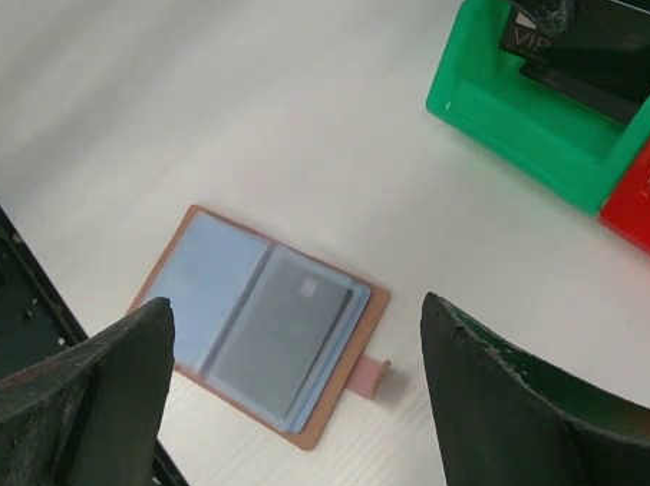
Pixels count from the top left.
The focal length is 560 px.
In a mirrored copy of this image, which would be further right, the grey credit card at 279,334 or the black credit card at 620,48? The grey credit card.
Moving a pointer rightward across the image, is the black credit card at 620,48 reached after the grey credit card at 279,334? Yes.
